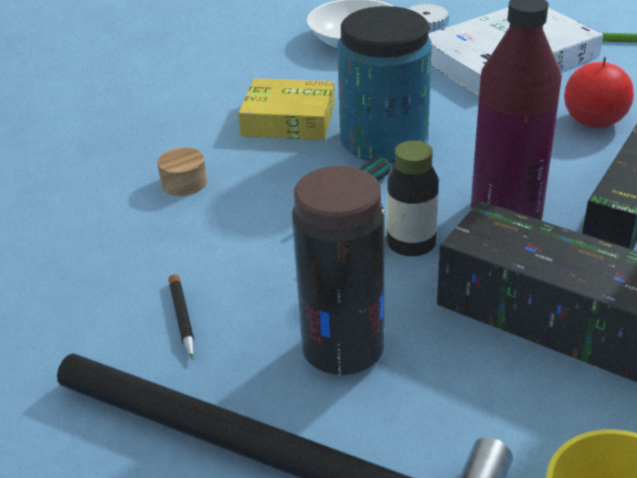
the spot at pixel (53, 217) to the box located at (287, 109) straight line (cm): 25.2
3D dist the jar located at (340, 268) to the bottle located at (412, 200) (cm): 15.9
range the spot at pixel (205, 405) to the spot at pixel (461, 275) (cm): 21.5
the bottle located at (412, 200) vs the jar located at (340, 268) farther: bottle
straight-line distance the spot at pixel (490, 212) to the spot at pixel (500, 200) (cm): 6.3
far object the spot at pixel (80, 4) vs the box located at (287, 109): spot at pixel (80, 4)
